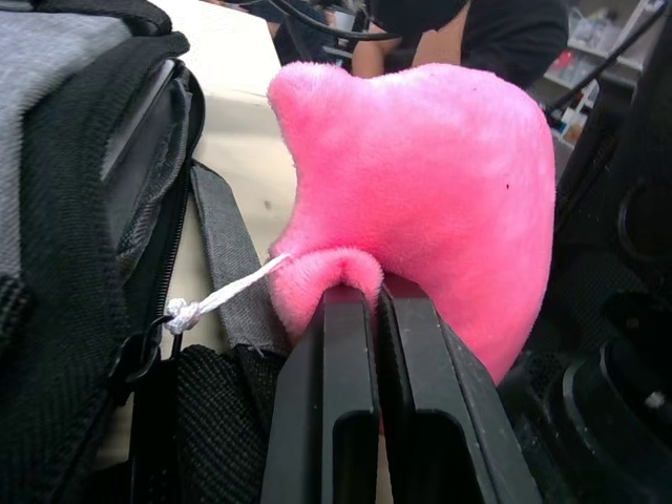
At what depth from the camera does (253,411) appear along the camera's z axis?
8.2cm

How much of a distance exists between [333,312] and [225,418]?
29 mm

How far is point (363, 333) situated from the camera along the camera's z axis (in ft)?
0.224

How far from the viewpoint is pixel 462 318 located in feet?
0.331

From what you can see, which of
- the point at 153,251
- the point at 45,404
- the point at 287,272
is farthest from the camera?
the point at 153,251

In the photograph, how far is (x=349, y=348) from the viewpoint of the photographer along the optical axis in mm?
65

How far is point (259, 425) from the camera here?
7.9 cm

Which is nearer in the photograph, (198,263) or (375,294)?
(375,294)

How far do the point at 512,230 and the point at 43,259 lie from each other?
0.097 metres

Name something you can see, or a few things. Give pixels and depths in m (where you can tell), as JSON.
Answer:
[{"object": "white cord", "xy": [215, 302]}, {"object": "pink plush charm", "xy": [420, 201], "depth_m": 0.088}]

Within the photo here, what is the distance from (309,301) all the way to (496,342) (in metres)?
0.052

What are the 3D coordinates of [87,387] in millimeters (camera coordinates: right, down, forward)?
(-42, 23, 69)

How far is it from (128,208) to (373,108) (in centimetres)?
8.2

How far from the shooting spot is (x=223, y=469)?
0.070m

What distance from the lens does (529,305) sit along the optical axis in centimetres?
10.8

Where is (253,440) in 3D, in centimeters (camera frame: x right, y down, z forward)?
(-1.5, 3.6, 7.7)

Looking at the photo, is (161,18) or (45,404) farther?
(161,18)

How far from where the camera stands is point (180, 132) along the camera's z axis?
0.178 m
